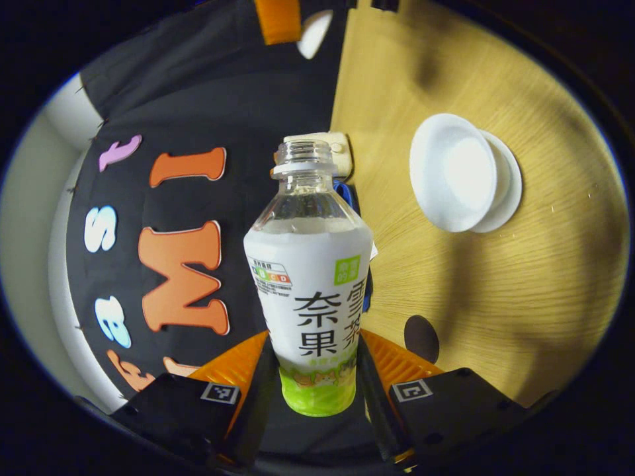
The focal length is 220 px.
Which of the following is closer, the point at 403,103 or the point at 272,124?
the point at 403,103

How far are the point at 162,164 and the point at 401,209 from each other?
78.3cm

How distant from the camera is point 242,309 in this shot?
521mm

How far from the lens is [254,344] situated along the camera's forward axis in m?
0.113

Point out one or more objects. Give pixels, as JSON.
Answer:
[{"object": "white teacup", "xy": [458, 172]}, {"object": "capless water bottle", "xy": [311, 277]}, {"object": "coaster", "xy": [421, 338]}]

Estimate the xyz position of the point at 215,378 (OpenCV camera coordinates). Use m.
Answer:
(-0.048, 0.076, 0.071)

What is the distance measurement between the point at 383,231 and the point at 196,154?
66.7cm

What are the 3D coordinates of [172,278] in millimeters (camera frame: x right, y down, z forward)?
(-425, 133, 504)

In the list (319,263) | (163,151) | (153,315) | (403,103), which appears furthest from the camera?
(163,151)

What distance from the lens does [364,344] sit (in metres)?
0.112

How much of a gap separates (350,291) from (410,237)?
0.239 m

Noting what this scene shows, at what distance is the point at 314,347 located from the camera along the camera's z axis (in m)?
0.089

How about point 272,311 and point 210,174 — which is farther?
point 210,174

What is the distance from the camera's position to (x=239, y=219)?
22.89 inches

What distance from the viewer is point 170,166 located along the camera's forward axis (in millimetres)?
577

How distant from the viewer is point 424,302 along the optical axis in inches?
9.89

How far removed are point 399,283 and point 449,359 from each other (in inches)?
6.91

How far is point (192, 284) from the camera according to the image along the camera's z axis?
511 millimetres
